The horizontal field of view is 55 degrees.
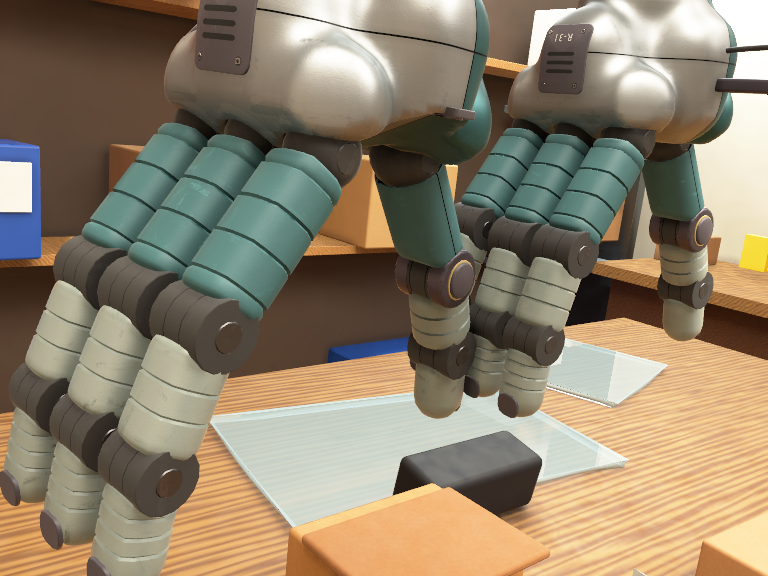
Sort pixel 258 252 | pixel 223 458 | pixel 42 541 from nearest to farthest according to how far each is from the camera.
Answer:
pixel 258 252 → pixel 42 541 → pixel 223 458

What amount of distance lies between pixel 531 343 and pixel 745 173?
3.460 metres

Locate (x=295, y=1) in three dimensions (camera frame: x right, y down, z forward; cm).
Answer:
(-3.2, -10.5, 26.9)

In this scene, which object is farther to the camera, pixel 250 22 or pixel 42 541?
pixel 42 541

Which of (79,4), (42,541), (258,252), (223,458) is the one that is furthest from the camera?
(79,4)

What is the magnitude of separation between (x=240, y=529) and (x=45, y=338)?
2.536 feet

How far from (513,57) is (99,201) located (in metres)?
1.872

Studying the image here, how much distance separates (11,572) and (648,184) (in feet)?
2.695

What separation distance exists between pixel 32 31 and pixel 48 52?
6.4 cm

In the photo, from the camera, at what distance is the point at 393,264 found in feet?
9.900

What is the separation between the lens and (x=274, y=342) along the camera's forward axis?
2.730 meters

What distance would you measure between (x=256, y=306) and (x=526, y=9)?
10.539ft

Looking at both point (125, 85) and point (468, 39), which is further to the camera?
point (125, 85)

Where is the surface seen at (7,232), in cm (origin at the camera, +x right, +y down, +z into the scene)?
(-91.0, -13.4, 177.5)

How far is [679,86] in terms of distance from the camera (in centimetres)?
43.4

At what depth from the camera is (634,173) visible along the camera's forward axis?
42.7 cm

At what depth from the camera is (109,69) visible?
2133mm

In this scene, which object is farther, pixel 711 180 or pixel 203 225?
pixel 711 180

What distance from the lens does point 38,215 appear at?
1.813 metres

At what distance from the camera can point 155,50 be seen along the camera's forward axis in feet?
7.230

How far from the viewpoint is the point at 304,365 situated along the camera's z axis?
284.5cm

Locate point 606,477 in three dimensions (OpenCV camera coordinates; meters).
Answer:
(0.388, 0.330, 1.280)

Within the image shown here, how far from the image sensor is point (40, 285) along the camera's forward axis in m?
2.151
